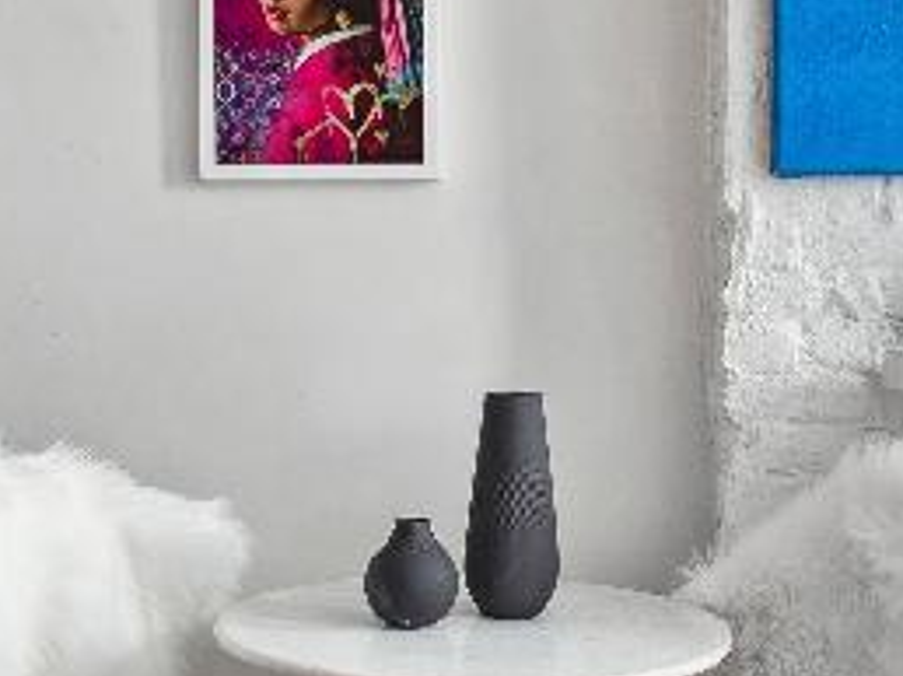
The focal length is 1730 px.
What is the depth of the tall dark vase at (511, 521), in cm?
212.2
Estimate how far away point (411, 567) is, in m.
2.062
